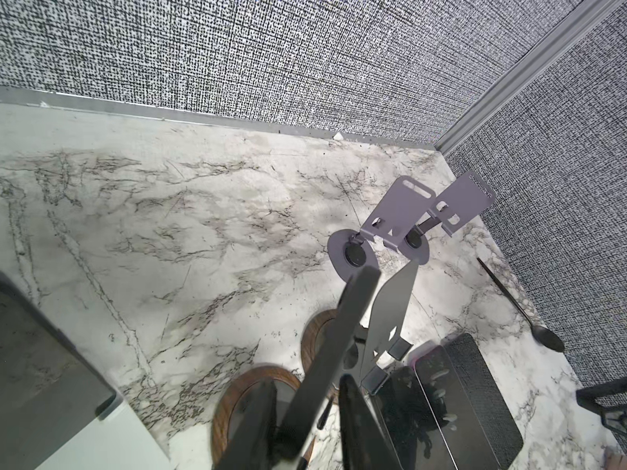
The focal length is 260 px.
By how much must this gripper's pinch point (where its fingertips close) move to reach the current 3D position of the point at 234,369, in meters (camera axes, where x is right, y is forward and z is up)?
(-0.070, 0.146, -0.064)

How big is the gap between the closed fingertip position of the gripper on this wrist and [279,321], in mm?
194

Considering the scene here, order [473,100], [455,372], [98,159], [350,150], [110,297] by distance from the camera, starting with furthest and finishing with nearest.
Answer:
1. [473,100]
2. [350,150]
3. [455,372]
4. [98,159]
5. [110,297]

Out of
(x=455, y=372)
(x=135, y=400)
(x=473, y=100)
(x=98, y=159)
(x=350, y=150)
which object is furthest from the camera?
(x=473, y=100)

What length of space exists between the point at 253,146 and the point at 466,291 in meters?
0.423

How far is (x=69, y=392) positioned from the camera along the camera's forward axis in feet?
0.394

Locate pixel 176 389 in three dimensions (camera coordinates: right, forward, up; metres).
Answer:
(-0.114, 0.212, -0.120)

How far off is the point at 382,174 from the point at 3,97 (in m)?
0.511

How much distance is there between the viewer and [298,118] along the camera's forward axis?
0.472 m

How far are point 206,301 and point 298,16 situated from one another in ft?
1.144

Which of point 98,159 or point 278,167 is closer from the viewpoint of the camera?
point 98,159

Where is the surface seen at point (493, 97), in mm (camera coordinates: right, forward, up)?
(419, 633, 301)

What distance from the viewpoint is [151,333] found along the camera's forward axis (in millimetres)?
221

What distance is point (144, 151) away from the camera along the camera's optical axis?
0.295 m

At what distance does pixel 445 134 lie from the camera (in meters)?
0.716

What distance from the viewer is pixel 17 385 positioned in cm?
9.2

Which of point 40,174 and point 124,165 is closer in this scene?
point 40,174

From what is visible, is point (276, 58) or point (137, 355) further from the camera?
point (276, 58)

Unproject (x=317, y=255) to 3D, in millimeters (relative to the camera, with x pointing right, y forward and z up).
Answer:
(5, 347, -26)

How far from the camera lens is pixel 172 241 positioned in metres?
0.265

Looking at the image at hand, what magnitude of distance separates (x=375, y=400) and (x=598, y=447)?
0.475 meters

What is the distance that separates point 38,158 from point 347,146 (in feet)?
1.375

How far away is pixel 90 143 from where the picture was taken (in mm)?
271

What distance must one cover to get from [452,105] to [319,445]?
0.682 m

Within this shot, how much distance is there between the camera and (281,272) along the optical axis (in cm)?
30.9

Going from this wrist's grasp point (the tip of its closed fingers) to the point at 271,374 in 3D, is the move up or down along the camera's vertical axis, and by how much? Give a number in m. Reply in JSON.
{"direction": "down", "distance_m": 0.071}

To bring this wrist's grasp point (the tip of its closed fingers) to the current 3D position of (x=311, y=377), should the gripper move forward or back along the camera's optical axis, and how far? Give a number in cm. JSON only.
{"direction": "back", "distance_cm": 2.3}
